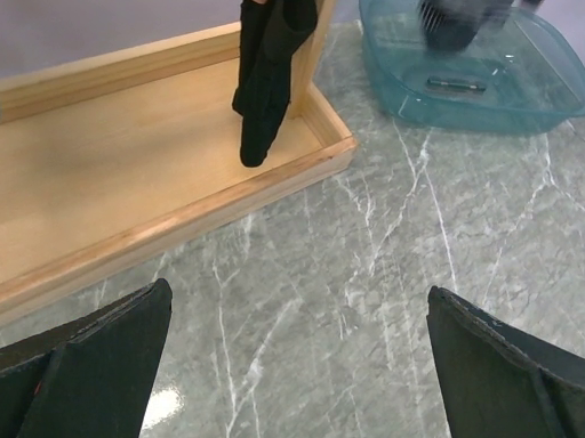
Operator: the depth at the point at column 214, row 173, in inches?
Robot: 21.7 in.
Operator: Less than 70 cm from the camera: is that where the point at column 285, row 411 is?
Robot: Yes.
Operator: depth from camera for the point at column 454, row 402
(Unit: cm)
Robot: 11.8 cm.
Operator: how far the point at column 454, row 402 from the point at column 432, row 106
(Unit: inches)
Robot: 21.8 in.
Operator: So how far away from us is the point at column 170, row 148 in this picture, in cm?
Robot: 55.6 cm.
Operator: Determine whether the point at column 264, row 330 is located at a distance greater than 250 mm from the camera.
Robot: Yes.
